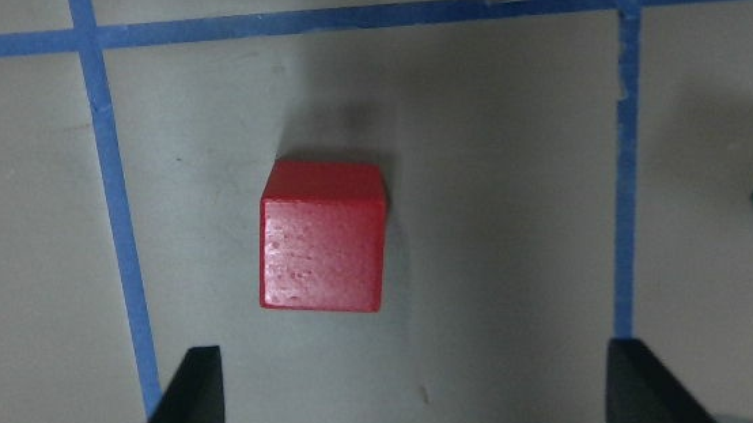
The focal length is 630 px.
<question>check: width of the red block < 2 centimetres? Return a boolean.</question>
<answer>False</answer>
